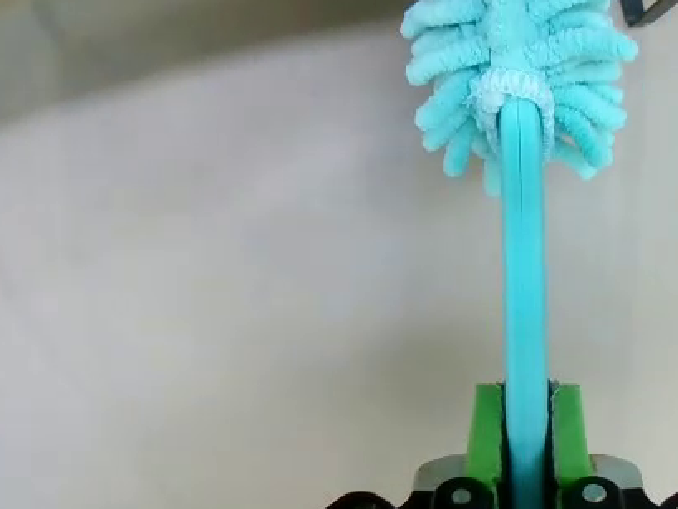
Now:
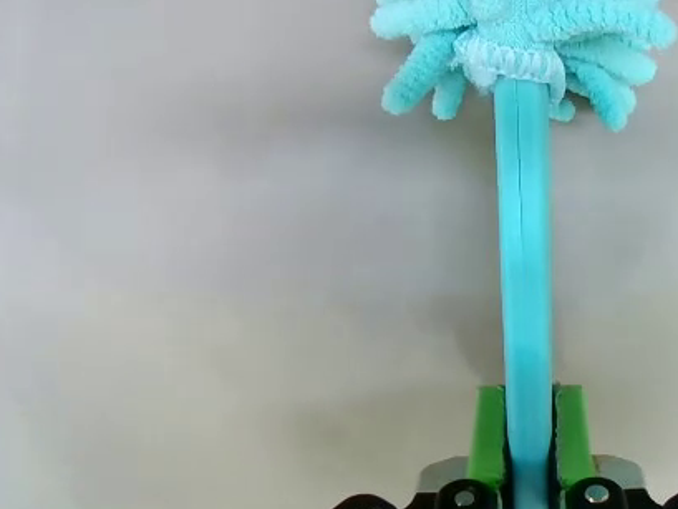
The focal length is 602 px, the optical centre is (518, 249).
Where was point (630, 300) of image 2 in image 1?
[461, 230]
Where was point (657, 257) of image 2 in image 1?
[470, 199]
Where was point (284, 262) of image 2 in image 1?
[249, 260]
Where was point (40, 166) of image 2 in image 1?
[86, 245]
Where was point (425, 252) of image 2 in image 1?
[328, 232]
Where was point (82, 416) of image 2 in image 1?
[141, 403]
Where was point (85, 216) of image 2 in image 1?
[123, 267]
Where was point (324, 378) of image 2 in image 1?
[288, 327]
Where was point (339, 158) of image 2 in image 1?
[266, 191]
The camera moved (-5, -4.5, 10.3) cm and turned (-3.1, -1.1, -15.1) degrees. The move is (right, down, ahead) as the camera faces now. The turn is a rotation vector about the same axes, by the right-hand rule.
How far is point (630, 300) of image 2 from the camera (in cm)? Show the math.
In image 1: (461, 230)
Lens distortion: small
Without the rotation = (461, 230) rotated by (3.1, 1.1, 15.1) degrees = (484, 185)
Parallax in x = 484 - 630 = -146 px
Pixels from centre = 484 - 518 = -34 px
Depth = (focal length * move right - pixels from centre * move ahead) / parallax = (602 * (-5) - (-34) * 10.3) / (-146) = (-3010 - (-350.2)) / (-146) = -2659.8 / (-146) = 18.2 cm
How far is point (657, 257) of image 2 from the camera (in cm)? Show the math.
In image 1: (470, 199)
Lens distortion: small
Without the rotation = (470, 199) rotated by (3.1, 1.1, 15.1) degrees = (500, 157)
Parallax in x = 500 - 657 = -157 px
Pixels from centre = 500 - 518 = -18 px
Depth = (focal length * move right - pixels from centre * move ahead) / parallax = (602 * (-5) - (-18) * 10.3) / (-157) = (-3010 - (-185.4)) / (-157) = -2824.6 / (-157) = 18.0 cm
